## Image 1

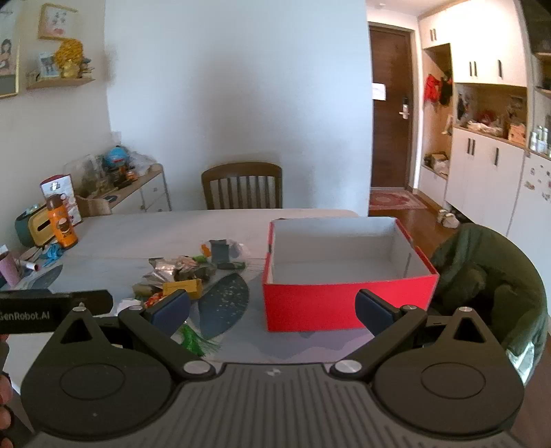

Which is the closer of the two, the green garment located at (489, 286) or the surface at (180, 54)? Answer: the green garment located at (489, 286)
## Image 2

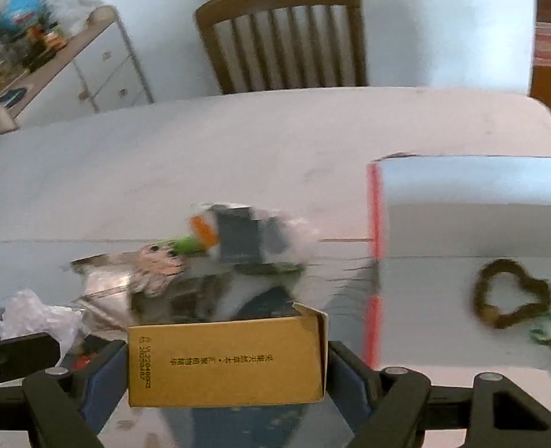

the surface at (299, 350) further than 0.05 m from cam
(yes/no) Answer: yes
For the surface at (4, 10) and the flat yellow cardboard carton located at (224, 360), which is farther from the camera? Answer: the surface at (4, 10)
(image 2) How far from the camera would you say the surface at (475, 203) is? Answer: 0.32 m
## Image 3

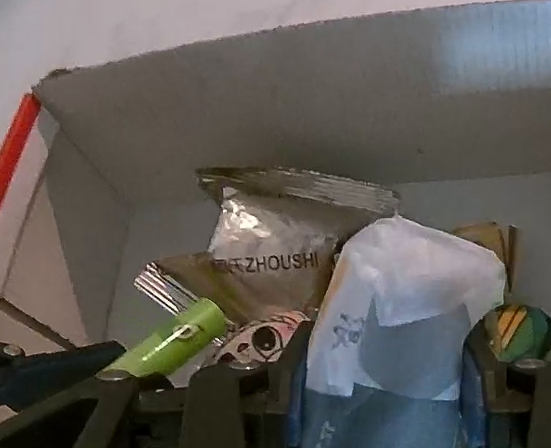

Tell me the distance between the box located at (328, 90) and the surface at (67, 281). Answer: 0.16 m
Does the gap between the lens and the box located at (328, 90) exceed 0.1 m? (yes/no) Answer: yes
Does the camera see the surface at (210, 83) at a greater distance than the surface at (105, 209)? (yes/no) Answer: no
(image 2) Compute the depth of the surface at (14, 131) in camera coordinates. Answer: 0.80 m
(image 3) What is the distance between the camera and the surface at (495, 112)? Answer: 0.24 m
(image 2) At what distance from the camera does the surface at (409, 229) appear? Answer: 0.35 m
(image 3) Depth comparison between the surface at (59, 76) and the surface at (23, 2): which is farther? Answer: the surface at (23, 2)
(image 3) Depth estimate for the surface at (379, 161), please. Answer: 0.28 m
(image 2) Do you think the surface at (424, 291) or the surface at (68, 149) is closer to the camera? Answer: the surface at (424, 291)
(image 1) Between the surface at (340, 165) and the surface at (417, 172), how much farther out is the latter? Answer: 1.34 m
